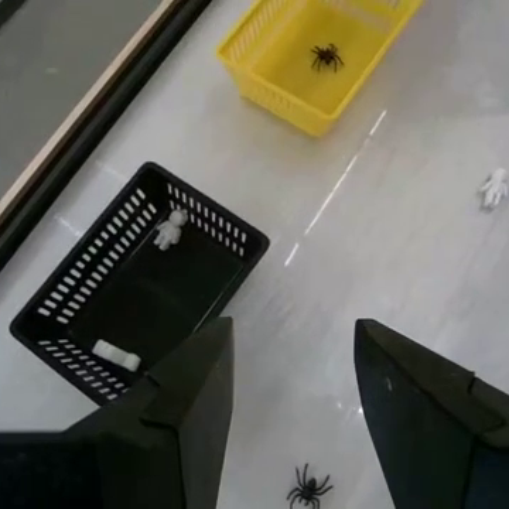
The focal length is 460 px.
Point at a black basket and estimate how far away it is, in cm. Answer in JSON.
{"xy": [129, 294], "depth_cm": 36.4}
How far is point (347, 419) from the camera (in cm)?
33.9
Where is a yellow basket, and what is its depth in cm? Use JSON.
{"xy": [265, 51], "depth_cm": 41.8}
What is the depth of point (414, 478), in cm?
7.6
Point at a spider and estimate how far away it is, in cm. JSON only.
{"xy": [327, 54], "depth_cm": 42.1}
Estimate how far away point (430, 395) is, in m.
0.07
